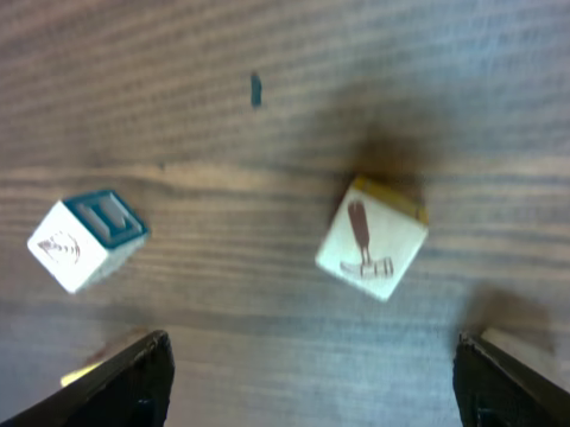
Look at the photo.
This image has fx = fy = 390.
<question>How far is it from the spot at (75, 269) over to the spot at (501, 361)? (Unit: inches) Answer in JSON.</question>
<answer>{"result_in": 6.5}</answer>
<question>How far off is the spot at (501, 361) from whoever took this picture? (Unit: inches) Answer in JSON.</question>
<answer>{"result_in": 2.8}</answer>
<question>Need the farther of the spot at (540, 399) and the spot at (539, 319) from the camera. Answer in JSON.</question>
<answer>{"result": "spot at (539, 319)"}</answer>
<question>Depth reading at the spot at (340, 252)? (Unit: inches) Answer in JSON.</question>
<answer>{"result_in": 5.2}</answer>
